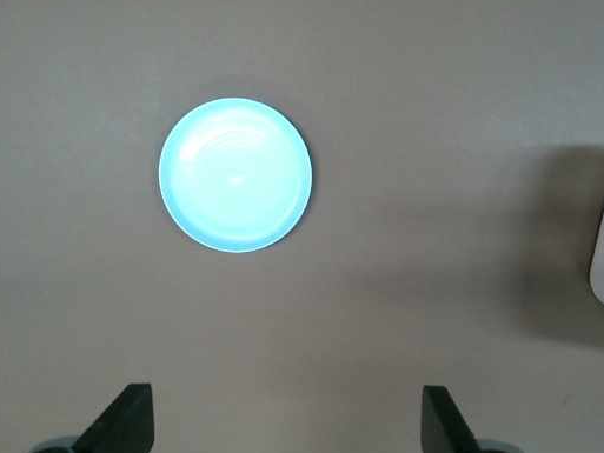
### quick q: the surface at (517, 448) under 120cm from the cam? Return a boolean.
true

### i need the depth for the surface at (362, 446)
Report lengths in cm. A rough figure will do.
62cm

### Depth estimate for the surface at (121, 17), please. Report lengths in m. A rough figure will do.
0.56m

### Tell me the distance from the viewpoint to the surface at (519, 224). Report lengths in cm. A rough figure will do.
57cm

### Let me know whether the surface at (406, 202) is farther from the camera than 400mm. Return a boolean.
true

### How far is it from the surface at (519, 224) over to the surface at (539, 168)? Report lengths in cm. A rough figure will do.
7cm

